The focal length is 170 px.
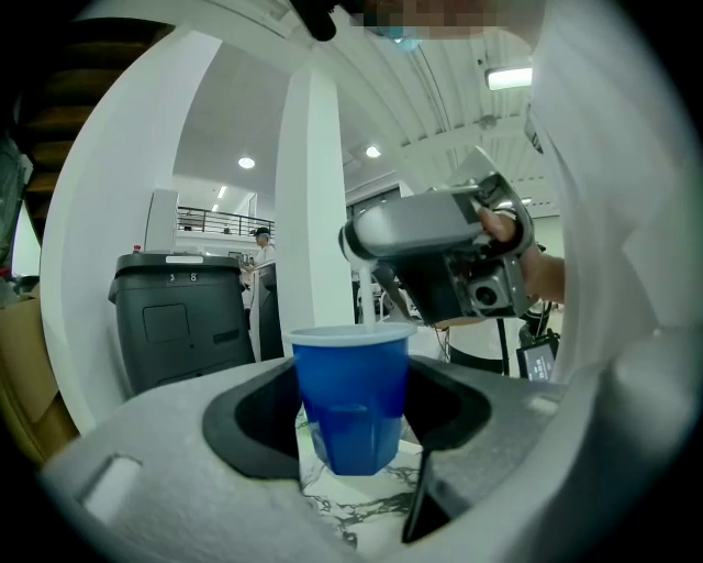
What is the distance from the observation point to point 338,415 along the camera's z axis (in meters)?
0.061

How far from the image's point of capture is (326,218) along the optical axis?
1.860 ft

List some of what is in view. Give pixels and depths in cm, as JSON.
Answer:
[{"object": "blue cup", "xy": [352, 401], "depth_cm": 6.1}]

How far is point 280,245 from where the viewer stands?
612 millimetres

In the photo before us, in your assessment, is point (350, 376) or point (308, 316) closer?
point (350, 376)

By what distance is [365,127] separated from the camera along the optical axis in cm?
123.7

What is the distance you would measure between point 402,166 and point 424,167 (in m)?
0.370

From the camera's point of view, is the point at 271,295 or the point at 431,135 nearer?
the point at 271,295

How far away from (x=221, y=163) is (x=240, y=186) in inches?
40.02

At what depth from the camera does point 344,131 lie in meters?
2.581

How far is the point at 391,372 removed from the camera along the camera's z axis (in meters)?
0.066

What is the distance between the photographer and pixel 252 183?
3796 millimetres

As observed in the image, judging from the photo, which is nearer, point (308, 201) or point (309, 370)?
point (309, 370)

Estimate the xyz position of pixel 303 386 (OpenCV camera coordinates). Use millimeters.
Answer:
(-23, 50, 69)

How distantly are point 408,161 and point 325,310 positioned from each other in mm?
2191

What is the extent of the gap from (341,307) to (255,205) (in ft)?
17.322

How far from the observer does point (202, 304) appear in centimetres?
48.5

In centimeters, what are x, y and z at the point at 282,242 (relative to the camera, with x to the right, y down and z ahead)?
(-27.0, -14.6, 60.3)
